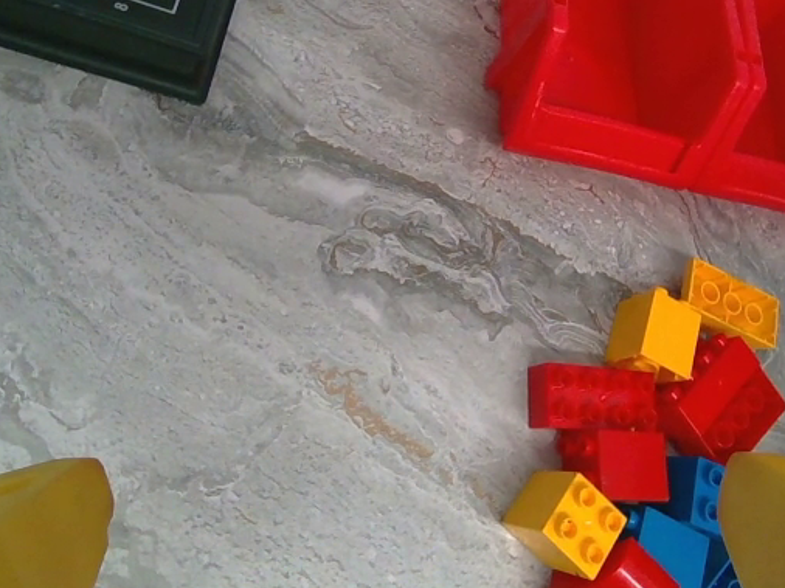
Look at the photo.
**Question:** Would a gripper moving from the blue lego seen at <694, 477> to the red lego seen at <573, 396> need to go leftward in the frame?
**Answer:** yes

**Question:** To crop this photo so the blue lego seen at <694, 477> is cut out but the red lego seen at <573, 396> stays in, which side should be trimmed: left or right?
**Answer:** right

